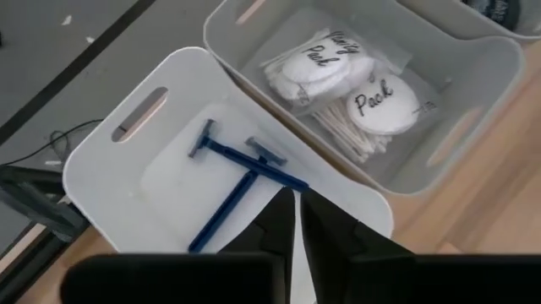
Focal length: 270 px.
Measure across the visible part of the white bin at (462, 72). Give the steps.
Physical size ≈ 20.0 cm
Edges: (204, 33), (484, 127)
Apparent size = √((484 − 204)² + (127 − 33)²) = 295 px
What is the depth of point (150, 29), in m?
1.25
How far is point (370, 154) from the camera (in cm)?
23.0
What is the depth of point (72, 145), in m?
1.15
